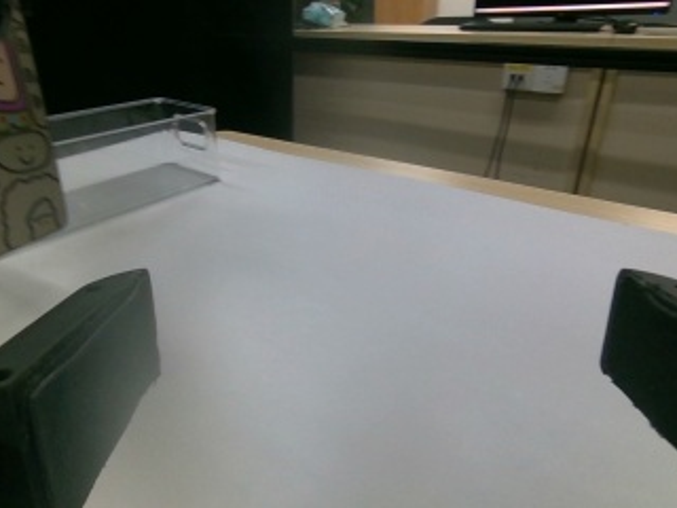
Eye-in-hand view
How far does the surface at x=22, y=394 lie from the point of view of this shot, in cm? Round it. The depth is 5 cm.
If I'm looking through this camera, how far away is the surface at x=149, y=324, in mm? It's 86 mm away.
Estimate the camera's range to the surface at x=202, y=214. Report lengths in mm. The surface at x=202, y=214 sits about 404 mm away.
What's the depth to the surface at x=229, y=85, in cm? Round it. It's roughly 135 cm from the lens.
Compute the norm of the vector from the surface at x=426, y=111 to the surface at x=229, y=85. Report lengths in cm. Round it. Estimated: 65 cm.
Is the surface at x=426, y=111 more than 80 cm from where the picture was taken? yep
